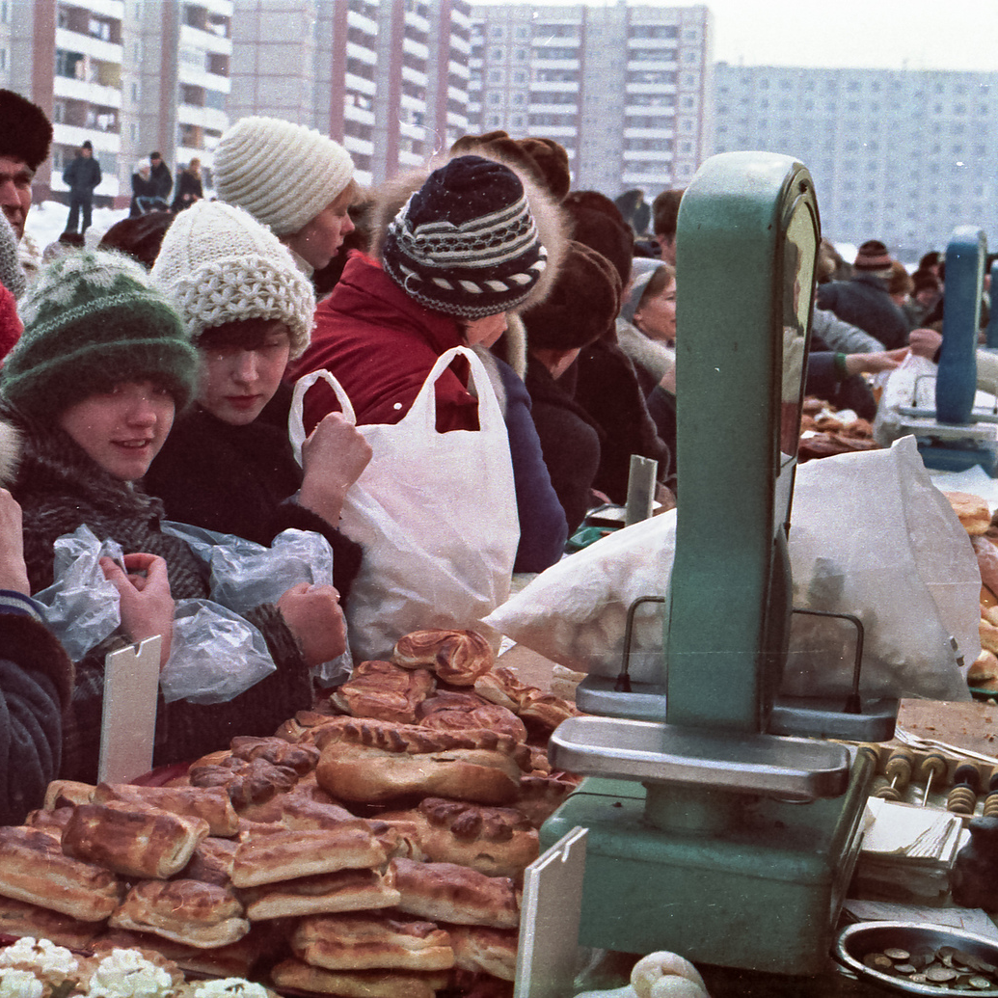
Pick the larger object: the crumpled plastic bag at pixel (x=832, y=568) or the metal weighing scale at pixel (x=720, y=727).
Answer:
Probably the metal weighing scale.
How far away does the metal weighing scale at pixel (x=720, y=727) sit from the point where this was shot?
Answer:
The depth is 6.5ft.
